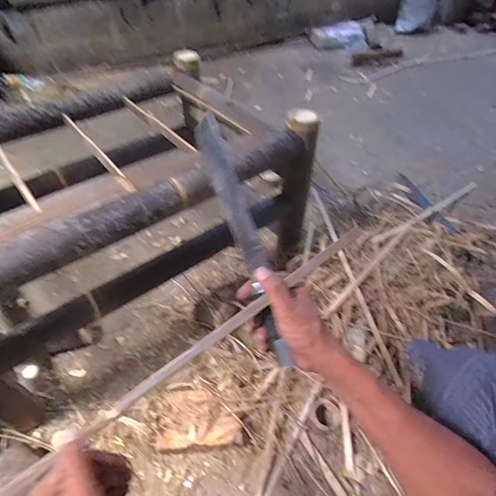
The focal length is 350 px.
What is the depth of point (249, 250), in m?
0.43
